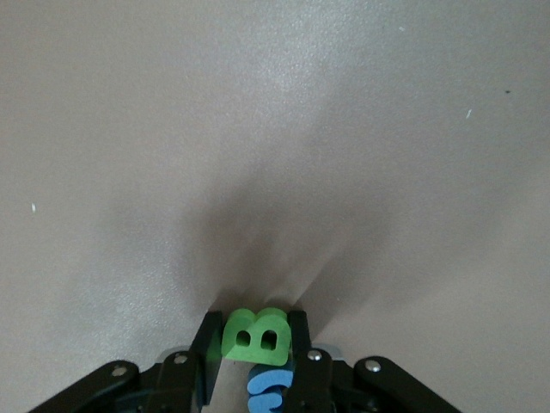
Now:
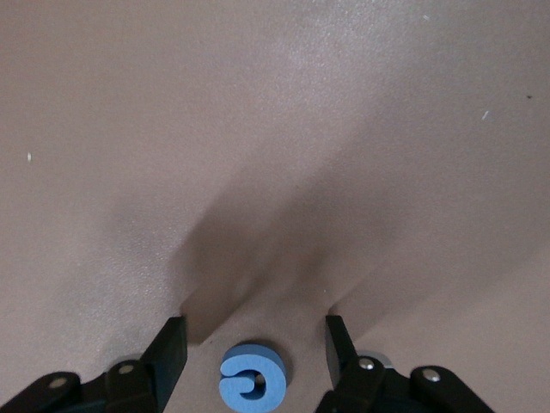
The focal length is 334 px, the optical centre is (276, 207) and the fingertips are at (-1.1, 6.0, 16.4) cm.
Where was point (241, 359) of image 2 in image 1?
[266, 376]
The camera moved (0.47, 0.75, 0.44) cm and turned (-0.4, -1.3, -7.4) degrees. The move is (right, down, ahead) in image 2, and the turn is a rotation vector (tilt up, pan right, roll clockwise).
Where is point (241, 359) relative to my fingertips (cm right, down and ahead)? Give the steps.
Same point in image 1: (266, 376)
Lens distortion: small
Corrected for the turn = (266, 376) rotated by (0.4, 1.3, 7.4) degrees = (252, 371)
Parallax in y = 371 - 359 = 12 px
Pixels from centre = 371 - 207 = 164 px
Depth = (focal length * move down - pixels from centre * move ahead) / parallax = (334 * 0.75 - 164 * 0.44) / 12 = (250.5 - 72.16) / 12 = 178.34 / 12 = 14.9 cm
Right of the camera = (x - centre x) * depth / focal length = (241 - 276) * 14.9 / 334 = -1.6 cm
Down from the camera = (y - centre y) * depth / focal length = (359 - 207) * 14.9 / 334 = 6.8 cm
Offset = (right, down, depth) - fingertips = (-1.6, 6.8, 14.9) - (-1.1, 6.0, 16.4) = (-0.5, 0.8, -1.5) cm
Between the fingers? yes
